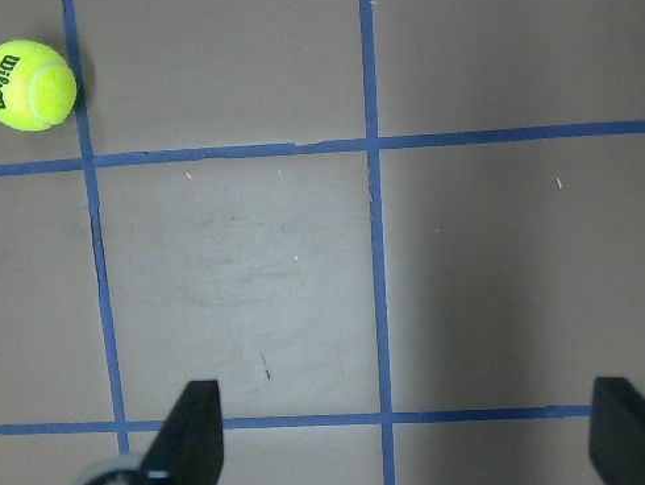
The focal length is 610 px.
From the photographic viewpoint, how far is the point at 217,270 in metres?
0.528

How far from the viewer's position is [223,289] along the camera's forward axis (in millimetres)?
529

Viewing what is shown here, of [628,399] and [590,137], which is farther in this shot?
[590,137]

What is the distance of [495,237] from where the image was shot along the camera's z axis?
0.498m

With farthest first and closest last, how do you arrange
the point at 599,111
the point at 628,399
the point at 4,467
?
the point at 4,467 → the point at 599,111 → the point at 628,399

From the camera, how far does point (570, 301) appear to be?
49.6cm

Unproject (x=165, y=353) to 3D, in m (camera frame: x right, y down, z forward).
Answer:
(-0.137, 0.097, 0.541)

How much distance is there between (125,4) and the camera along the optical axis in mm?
511

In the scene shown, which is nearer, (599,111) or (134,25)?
(599,111)

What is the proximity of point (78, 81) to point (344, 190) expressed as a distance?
241 millimetres

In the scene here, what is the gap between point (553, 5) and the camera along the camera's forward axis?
0.475m

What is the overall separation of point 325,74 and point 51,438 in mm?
403

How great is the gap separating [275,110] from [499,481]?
14.54 inches

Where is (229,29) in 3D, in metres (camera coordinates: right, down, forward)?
(-0.075, -0.173, 0.504)

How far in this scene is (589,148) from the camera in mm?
483

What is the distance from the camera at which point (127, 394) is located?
1.802 ft

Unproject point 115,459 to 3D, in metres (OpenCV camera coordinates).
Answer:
(-0.186, 0.195, 0.557)

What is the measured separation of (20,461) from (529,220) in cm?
50.0

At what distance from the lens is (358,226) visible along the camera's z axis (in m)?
0.510

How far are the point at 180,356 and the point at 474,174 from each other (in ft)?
0.971

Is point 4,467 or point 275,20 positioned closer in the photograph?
point 275,20

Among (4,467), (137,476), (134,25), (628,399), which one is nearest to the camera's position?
(137,476)

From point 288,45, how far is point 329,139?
8.2cm
